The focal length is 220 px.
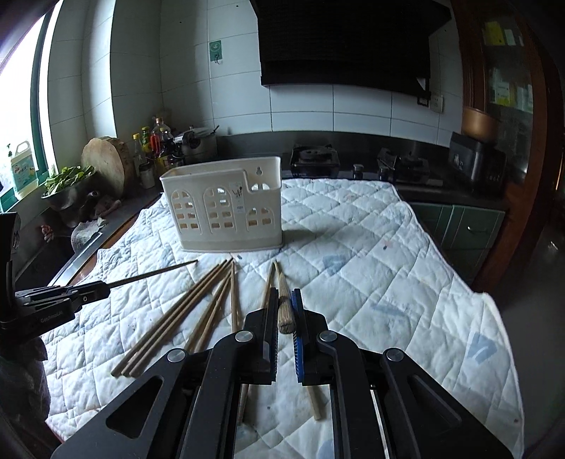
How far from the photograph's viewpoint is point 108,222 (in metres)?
0.563

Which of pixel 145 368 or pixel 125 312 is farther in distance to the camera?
pixel 125 312

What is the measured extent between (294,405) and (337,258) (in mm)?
232

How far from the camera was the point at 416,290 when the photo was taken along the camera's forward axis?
26.7 centimetres

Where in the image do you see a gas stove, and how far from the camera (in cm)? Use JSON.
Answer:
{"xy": [314, 155], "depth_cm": 84.2}

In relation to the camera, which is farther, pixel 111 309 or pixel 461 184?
pixel 461 184

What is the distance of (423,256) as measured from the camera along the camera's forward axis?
0.326m

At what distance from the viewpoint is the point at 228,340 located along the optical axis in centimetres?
7.2

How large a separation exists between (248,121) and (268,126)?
0.371 ft

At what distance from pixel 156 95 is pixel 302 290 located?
1.309 meters

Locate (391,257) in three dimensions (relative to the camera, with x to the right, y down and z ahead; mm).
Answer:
(183, 28, 332)

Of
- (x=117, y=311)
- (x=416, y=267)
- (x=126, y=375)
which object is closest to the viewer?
(x=126, y=375)

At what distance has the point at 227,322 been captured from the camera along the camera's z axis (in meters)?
0.250

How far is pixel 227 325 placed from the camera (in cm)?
24.7

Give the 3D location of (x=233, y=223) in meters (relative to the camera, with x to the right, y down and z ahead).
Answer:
(-0.076, -0.027, 0.339)

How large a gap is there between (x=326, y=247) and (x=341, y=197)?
0.213 metres

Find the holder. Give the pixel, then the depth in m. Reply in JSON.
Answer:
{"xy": [226, 208], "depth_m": 0.323}

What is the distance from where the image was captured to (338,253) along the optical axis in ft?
1.152

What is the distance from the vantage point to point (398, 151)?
1011 millimetres
